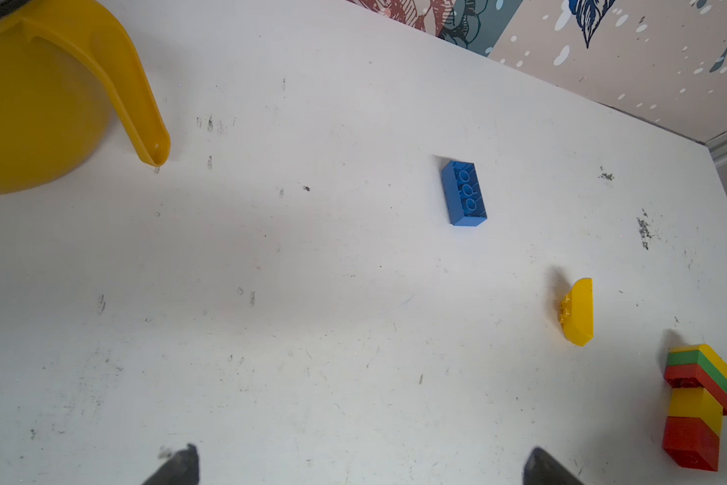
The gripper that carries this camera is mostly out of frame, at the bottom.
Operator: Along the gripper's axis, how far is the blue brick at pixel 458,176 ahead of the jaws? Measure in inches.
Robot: 11.8 in
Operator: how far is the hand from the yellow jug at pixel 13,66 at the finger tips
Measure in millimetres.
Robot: 230 mm
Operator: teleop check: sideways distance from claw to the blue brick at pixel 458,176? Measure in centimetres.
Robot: Right by 10.6 cm
